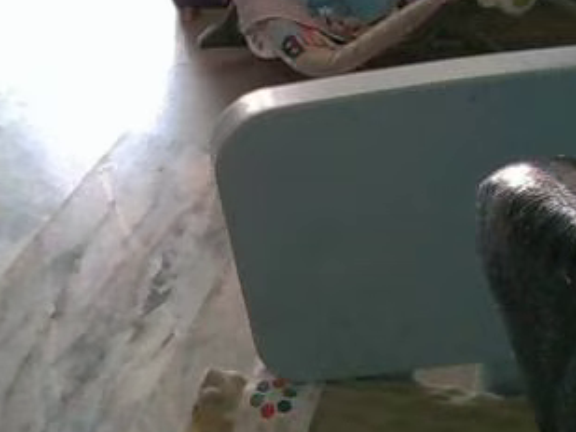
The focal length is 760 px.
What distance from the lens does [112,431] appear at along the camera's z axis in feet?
3.166

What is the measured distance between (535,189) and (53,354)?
1034 millimetres

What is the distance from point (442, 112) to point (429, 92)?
1.4 centimetres

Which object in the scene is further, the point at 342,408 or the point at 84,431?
the point at 84,431

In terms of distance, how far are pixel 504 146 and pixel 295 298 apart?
0.140 metres

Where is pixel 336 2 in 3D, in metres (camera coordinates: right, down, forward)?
(0.092, -0.406, 1.444)

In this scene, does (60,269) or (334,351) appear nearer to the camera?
(334,351)

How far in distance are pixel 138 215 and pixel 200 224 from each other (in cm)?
10.6

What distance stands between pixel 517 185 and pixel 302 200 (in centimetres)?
30.9

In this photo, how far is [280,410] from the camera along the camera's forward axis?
1.524 ft

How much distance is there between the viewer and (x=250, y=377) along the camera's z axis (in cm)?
48.2

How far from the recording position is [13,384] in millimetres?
1012

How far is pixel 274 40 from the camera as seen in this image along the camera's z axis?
1.267m

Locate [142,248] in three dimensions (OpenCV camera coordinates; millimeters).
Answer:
(-229, 53, 1188)

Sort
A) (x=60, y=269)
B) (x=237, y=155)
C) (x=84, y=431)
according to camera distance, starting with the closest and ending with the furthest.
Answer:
(x=237, y=155) → (x=84, y=431) → (x=60, y=269)

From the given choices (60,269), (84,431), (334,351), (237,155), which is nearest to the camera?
(237,155)

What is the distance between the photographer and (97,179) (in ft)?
4.275

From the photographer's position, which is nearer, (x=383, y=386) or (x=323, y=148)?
(x=323, y=148)

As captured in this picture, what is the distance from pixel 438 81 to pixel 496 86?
30 millimetres

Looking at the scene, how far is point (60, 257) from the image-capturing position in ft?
3.843

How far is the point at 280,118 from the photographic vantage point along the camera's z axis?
0.383 metres

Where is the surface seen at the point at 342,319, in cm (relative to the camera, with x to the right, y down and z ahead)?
(3.0, 6.0, 45.7)

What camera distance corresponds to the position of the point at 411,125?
1.298 feet
